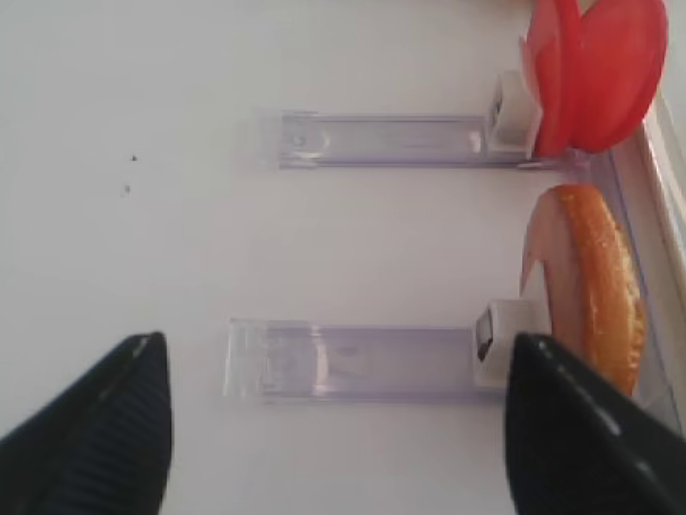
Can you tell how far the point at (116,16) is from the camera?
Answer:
It's 453 mm away.
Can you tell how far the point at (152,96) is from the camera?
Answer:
It's 419 mm away.
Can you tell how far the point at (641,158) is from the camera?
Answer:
It's 382 mm away.
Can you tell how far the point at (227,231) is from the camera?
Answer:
It's 373 mm away.
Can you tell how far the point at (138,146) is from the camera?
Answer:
It's 401 mm away.
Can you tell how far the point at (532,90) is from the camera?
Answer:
It's 352 mm away.
